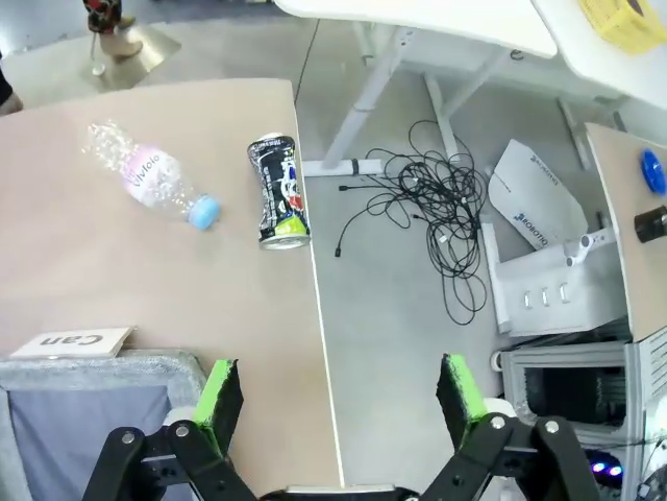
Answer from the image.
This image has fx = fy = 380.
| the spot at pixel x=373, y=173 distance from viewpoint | 1438 mm |
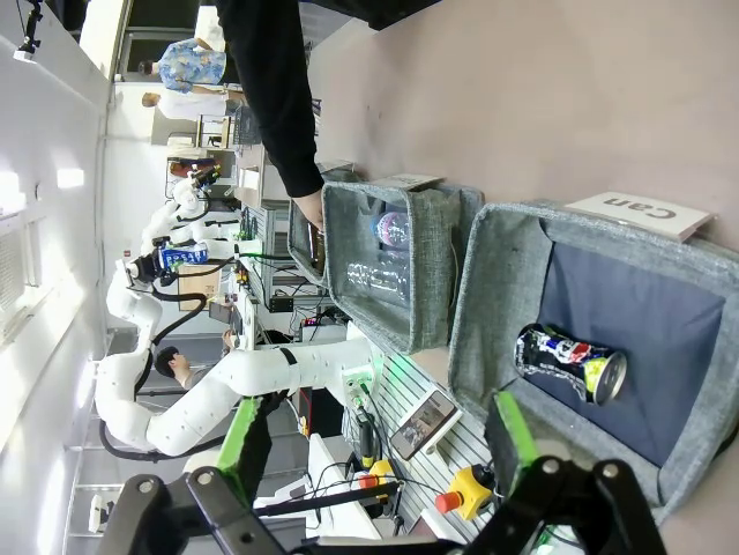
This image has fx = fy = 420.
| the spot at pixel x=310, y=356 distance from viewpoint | 1064 mm |
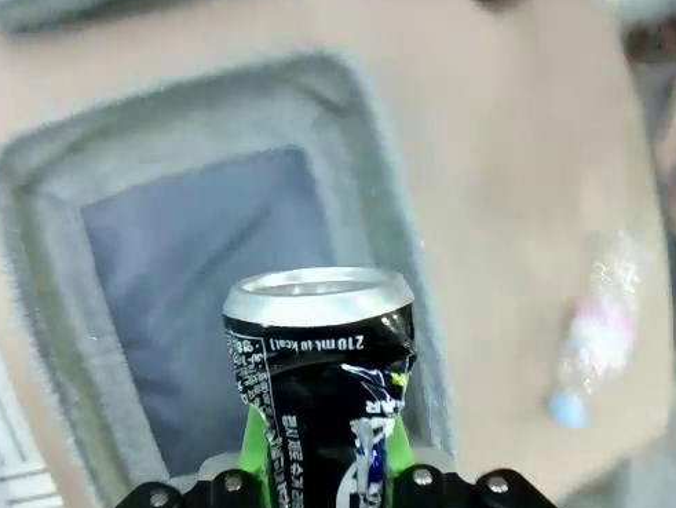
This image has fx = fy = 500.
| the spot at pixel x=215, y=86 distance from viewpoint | 276 mm |
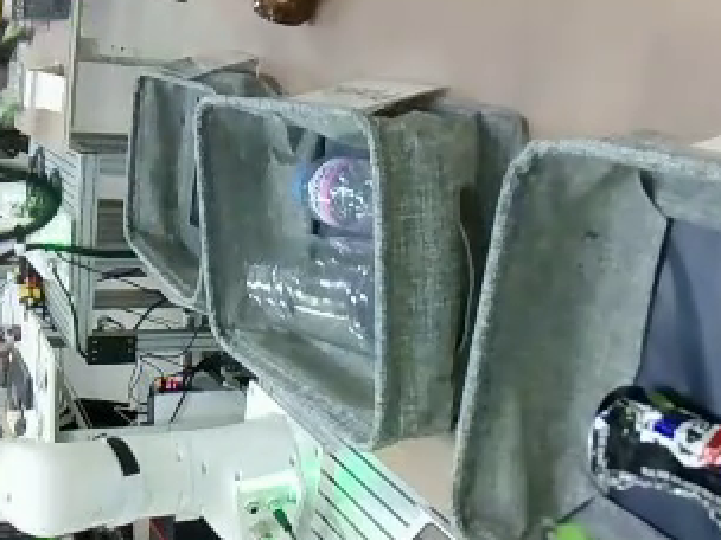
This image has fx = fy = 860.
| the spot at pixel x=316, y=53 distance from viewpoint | 779 mm |
